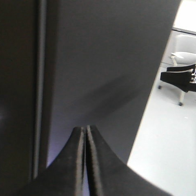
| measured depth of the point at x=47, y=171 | 2.8in. |
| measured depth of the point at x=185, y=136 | 89.0in. |
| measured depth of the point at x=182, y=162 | 75.7in. |
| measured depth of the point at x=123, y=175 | 2.8in. |
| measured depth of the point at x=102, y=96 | 23.6in. |
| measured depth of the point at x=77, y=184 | 2.5in. |
